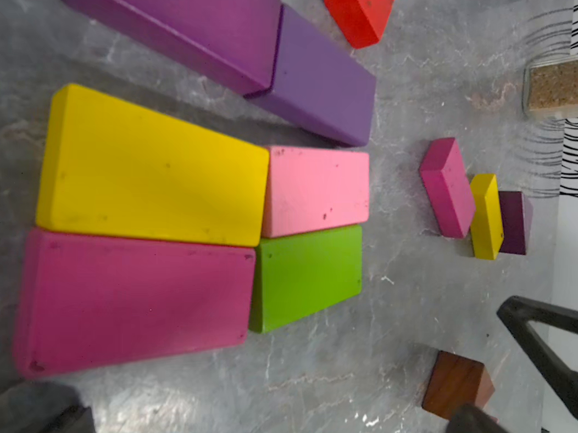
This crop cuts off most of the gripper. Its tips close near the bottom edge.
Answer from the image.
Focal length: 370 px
Can you confirm the jaws are lined up with the magenta at (132, 296) to within 0.87 in? True or false?
Answer:
False.
Forward distance along the tool axis, fingertips to the green brick at (305, 274)?
Answer:
2 in.
Can you tell how far the magenta at (132, 296) is from the camera?
Answer:
4 in.
